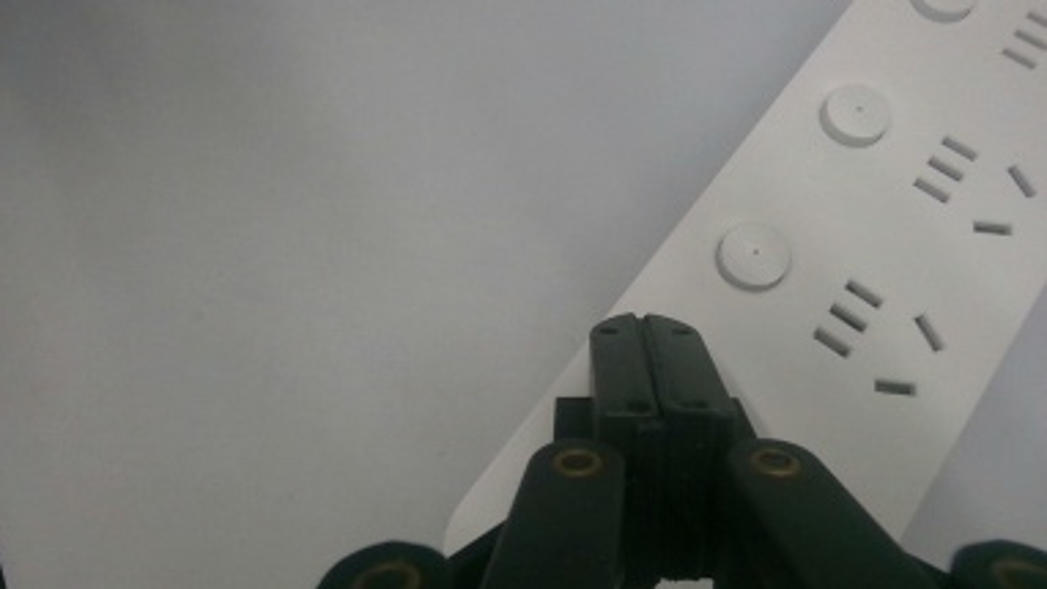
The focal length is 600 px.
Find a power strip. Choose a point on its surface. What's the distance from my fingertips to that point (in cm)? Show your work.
Where the fingertips would meet: at (621, 363), depth: about 11.2 cm
Power strip: at (856, 258), depth: about 12.5 cm
Ahead = object depth - fingertip depth = 12.5 - 11.2 = 1.3 cm
Right of the fingertips: about 5.0 cm
Down from the fingertips: about -2.1 cm
Total distance = sqrt(ahead^2 + right^2 + down^2) = sqrt(1.3^2 + 5.0^2 + (-2.1)^2) = 5.6 cm
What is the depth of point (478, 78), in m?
0.18
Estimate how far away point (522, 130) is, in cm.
17.2
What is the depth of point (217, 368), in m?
0.15
